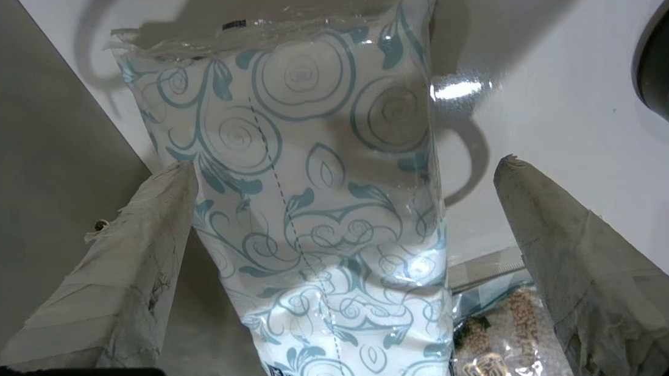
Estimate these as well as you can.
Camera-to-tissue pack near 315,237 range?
151 millimeters
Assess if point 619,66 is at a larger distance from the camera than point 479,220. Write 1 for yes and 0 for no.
0
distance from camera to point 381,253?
154 millimeters
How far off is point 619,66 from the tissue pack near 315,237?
131 millimeters
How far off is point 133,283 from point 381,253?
98 millimeters
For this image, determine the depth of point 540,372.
212 millimeters
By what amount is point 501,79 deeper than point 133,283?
83 millimeters
